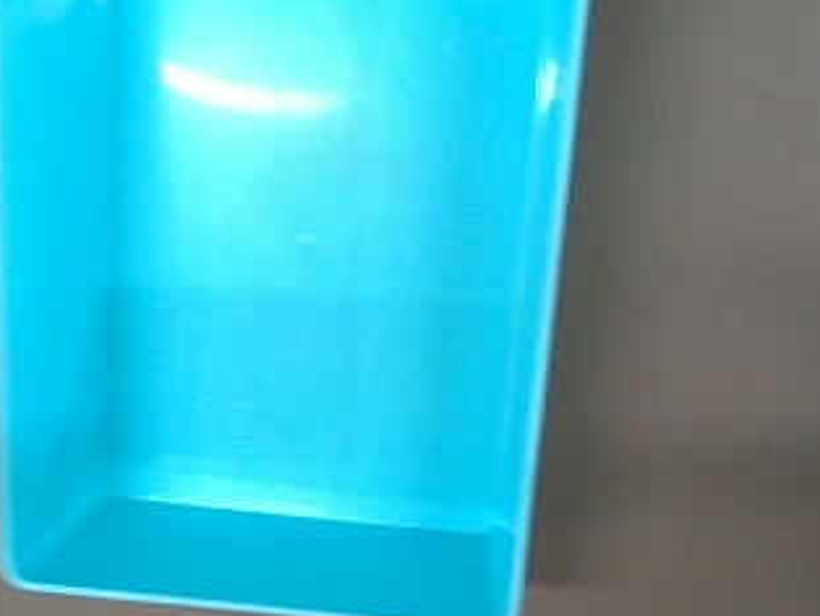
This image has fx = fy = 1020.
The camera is 52.2 cm above the table.
